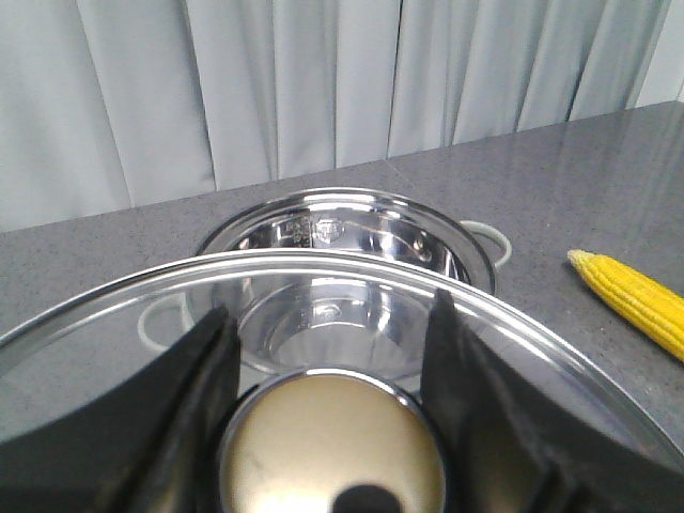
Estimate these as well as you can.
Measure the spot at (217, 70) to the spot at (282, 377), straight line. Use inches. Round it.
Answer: Around 24 in.
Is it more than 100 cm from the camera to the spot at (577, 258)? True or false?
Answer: false
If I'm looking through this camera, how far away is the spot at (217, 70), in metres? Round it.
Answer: I'd estimate 0.65 m.
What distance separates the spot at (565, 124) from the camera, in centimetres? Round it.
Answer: Estimated at 98 cm.
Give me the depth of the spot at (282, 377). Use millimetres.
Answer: Approximately 104 mm.
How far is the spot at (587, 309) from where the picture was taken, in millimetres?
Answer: I'd estimate 566 mm.
